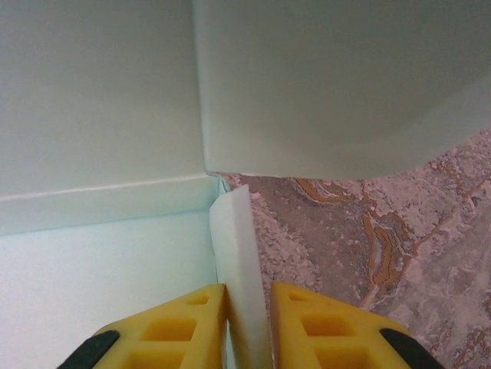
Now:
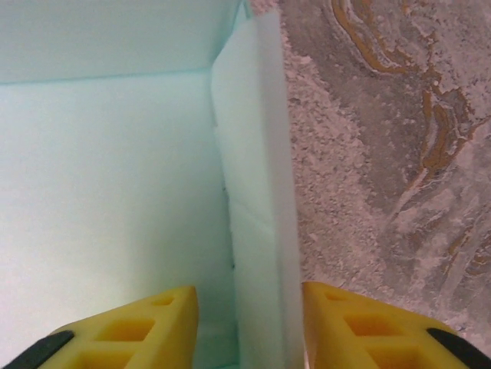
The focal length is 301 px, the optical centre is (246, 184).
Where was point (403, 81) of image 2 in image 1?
[342, 208]
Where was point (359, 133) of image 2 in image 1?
[307, 254]
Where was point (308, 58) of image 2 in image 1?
[258, 193]
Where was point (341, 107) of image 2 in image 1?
[288, 232]
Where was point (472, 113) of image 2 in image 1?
[412, 232]
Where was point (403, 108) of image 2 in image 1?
[346, 231]
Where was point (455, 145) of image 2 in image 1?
[402, 262]
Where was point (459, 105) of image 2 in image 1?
[398, 226]
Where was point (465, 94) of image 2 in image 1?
[401, 216]
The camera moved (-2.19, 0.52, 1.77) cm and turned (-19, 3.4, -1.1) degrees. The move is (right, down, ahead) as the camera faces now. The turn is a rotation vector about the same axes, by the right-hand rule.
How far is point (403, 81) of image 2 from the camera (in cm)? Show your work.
Same point in image 1: (342, 208)
Lens distortion: small
Corrected for the turn = (342, 208) rotated by (19, -3.4, 1.1) degrees = (325, 109)
Shift in x = 325 − 403 = -78 px
Pixels from centre = 325 − 246 = 79 px
Depth = (focal length × move right − pixels from centre × move ahead) ÷ shift = (301 × (-2.19) − 79 × 1.77) ÷ (-78) = (-659.19 − 139.83) ÷ (-78) = -799.02 ÷ (-78) = 10.2 cm
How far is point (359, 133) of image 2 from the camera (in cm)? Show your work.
Same point in image 1: (307, 254)
Lens distortion: small
Corrected for the turn = (307, 254) rotated by (19, -3.4, 1.1) degrees = (287, 154)
Shift in x = 287 − 359 = -72 px
Pixels from centre = 287 − 246 = 41 px
Depth = (focal length × move right − pixels from centre × move ahead) ÷ shift = (301 × (-2.19) − 41 × 1.77) ÷ (-72) = (-659.19 − 72.57) ÷ (-72) = -731.76 ÷ (-72) = 10.2 cm
